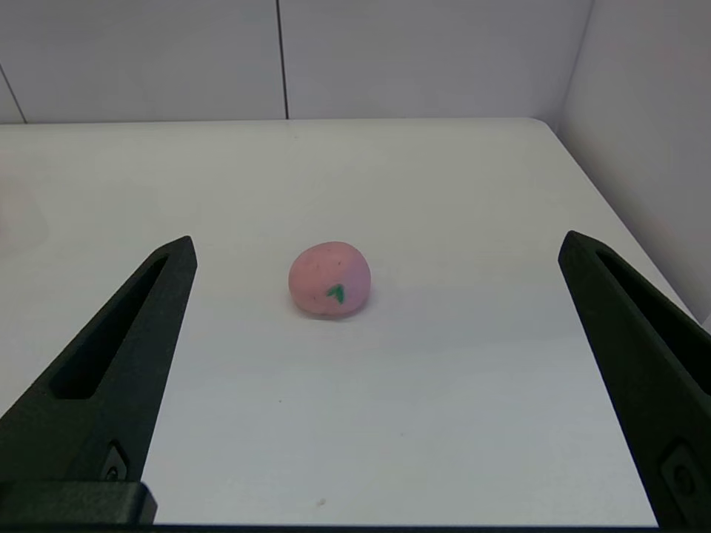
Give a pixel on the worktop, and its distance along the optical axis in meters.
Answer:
(449, 414), 0.360 meters

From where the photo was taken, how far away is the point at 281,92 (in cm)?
68.7

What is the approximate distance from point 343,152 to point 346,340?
32.8 centimetres

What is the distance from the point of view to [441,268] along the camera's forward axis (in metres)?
0.49

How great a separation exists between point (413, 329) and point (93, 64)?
582 mm

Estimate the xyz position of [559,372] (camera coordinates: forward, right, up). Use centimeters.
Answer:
(40.1, 16.5, -8.6)

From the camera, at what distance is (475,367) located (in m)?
0.40

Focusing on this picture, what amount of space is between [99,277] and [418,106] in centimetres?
50.6

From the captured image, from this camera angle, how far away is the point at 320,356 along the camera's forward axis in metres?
0.39

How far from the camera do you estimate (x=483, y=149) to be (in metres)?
0.69

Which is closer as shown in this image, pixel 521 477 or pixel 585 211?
pixel 521 477

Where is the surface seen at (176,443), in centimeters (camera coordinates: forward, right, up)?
(31.8, -12.6, -12.5)

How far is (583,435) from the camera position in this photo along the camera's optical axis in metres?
0.36

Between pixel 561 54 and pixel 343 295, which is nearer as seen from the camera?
pixel 343 295

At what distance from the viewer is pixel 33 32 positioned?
1.941 ft

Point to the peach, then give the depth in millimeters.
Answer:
(330, 278), 406 millimeters

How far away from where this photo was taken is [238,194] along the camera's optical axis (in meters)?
0.56

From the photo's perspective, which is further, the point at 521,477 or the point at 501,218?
the point at 501,218

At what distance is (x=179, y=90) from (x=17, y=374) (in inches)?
18.62
